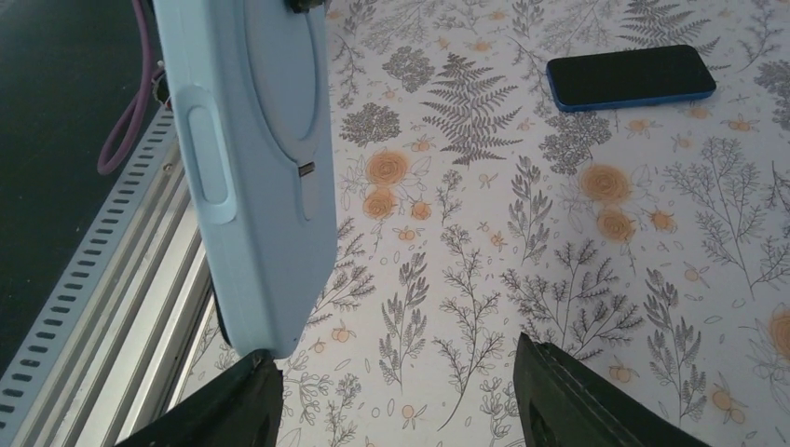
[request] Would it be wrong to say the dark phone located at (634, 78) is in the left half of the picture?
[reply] yes
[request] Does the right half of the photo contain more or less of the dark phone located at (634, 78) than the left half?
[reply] more
